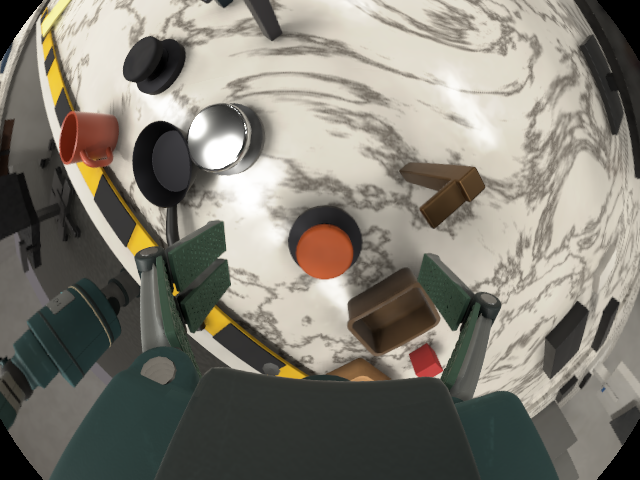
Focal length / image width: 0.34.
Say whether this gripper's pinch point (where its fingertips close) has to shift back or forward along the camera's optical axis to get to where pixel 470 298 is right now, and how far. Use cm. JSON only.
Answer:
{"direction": "back", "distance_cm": 6.9}

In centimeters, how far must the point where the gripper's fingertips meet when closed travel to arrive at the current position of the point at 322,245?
4.9

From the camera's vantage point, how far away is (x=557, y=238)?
9.85 inches

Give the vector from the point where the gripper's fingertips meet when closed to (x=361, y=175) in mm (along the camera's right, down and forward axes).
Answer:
(44, -91, 66)

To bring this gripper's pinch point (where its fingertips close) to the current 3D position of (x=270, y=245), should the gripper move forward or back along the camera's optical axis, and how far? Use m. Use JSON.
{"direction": "forward", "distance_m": 0.100}

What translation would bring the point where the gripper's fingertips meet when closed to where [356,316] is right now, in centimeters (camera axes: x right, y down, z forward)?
(4.0, 7.3, 7.4)

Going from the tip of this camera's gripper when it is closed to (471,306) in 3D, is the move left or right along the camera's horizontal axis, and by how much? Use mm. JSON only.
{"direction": "right", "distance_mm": 88}

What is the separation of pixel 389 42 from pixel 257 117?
0.610 feet

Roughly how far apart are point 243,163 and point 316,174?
0.085 m

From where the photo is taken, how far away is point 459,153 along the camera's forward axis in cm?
22.3

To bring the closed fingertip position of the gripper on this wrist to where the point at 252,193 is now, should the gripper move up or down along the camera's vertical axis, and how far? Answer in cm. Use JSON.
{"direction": "up", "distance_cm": 7.4}

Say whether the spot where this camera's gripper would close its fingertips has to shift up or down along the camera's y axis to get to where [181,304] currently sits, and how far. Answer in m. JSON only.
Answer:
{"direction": "down", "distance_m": 0.022}

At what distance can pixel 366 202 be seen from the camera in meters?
0.252

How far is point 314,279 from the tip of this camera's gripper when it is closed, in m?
0.120

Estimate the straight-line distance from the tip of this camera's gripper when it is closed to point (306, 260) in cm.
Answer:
5.7

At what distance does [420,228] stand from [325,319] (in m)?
0.185

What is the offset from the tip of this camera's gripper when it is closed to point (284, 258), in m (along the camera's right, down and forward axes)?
(-0.049, 0.006, 0.105)

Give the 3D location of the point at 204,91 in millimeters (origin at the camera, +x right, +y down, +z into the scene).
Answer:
(-146, -187, 208)

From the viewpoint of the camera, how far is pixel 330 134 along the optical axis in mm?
227

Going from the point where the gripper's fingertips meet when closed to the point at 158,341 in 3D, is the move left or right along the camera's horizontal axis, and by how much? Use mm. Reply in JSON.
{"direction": "left", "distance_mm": 56}
